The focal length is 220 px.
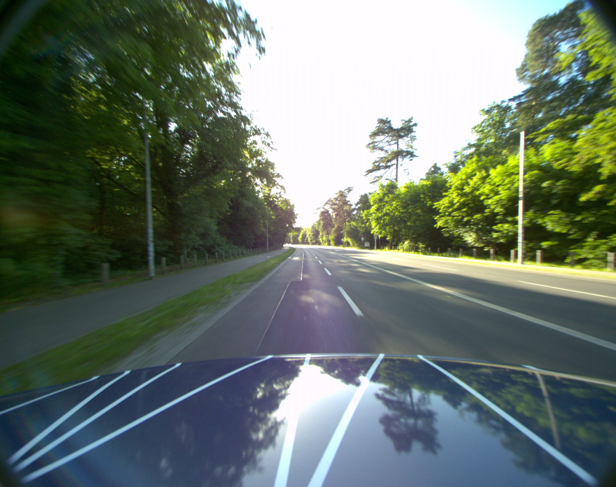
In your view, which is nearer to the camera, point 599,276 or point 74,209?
point 74,209

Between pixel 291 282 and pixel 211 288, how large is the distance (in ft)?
10.4

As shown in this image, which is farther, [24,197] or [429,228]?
[429,228]

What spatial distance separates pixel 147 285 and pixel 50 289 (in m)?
2.65

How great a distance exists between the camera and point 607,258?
1098 cm

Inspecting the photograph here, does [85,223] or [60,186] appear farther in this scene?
[85,223]

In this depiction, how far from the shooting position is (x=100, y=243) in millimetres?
10579

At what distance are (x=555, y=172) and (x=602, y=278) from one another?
955cm

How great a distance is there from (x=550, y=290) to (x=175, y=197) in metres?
18.5

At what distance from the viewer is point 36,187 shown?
5.82m

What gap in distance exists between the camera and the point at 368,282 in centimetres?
901

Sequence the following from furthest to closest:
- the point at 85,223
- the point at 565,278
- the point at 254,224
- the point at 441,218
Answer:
the point at 254,224 > the point at 441,218 > the point at 565,278 > the point at 85,223

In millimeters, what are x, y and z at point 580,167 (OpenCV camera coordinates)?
(14653, -4216, 11700)

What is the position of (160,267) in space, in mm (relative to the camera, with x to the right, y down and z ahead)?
(-9461, 1389, 13745)

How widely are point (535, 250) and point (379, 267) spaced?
1151 cm

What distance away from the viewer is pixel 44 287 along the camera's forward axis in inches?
252

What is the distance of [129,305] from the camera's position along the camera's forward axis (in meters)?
6.11

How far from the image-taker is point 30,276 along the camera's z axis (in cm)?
587

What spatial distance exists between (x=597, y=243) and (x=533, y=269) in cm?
465

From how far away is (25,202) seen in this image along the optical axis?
5991 millimetres

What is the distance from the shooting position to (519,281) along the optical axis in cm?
813

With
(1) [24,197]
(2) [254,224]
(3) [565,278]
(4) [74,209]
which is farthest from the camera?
(2) [254,224]

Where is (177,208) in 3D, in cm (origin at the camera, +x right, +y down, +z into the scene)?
(-877, -247, 1443)
